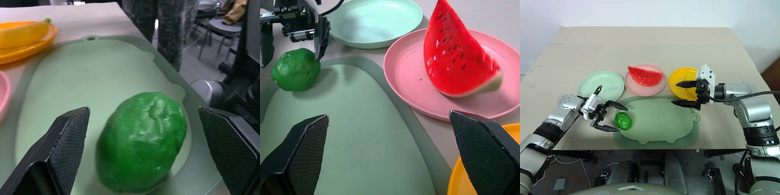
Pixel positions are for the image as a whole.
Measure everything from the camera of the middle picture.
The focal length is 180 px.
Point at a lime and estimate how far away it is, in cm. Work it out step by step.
Position in the image: (297, 70)
Opposite edges: (281, 87), (312, 52)
Size in pixels = √((312 - 281)² + (87 - 52)²) = 47 px
Physical size ≈ 6.8 cm
Distance from the camera = focal length × physical size / size in pixels = 180 × 6.8 / 47 = 26.0 cm
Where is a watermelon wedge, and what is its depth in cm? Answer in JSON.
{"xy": [458, 57], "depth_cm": 20.6}
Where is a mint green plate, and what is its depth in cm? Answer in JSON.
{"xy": [374, 20], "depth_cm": 38.2}
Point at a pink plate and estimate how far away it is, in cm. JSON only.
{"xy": [411, 77], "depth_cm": 26.8}
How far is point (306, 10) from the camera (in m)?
0.261
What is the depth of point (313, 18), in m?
0.274
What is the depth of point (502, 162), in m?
0.061
